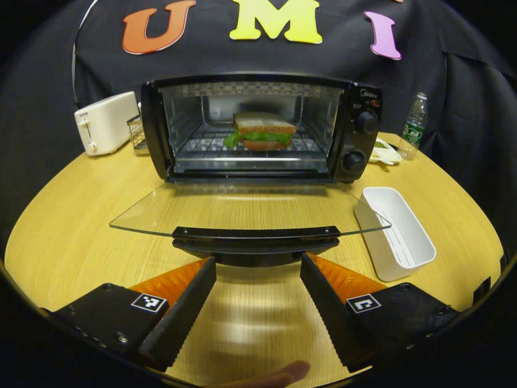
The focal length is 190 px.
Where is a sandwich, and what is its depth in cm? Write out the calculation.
Pixel: (263, 131)
Edge pixels: (234, 128), (292, 134)
Size in the image = √((292 - 234)² + (134 - 128)²) = 58 px
Actual size ≈ 10.2 cm
Distance from the camera = focal length × actual size / size in the image = 190 × 10.2 / 58 = 33.4 cm
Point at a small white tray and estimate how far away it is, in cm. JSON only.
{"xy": [401, 248], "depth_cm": 19.5}
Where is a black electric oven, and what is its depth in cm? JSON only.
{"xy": [191, 104], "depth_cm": 33.8}
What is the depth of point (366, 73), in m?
0.54
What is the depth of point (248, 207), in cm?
27.4
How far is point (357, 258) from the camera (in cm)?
19.4
